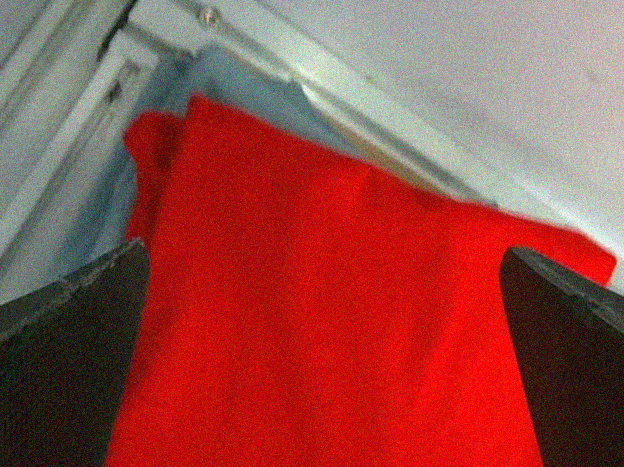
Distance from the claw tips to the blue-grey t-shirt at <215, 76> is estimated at 15.8 cm.
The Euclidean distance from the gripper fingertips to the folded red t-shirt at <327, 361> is 13.6 cm.
